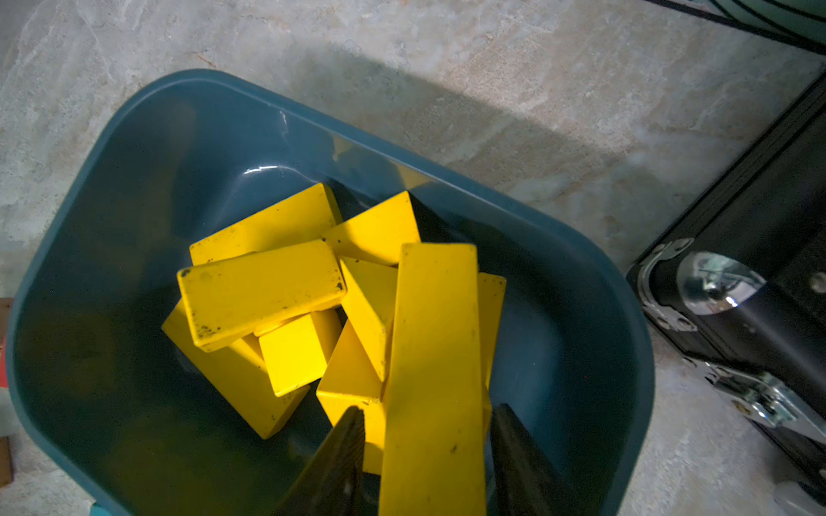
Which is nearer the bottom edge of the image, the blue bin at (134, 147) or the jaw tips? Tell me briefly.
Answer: The jaw tips are nearer the bottom of the image than the blue bin at (134, 147).
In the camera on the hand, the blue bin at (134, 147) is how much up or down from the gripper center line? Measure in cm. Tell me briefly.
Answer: Moving 6.9 centimetres up aligns it.
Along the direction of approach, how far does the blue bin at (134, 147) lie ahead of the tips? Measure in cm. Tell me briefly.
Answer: 8.3 centimetres ahead.
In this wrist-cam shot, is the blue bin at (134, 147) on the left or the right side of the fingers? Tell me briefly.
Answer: Pretty sure it's left.
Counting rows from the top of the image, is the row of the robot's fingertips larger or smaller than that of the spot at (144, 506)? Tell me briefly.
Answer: The row number is smaller for the robot's fingertips.
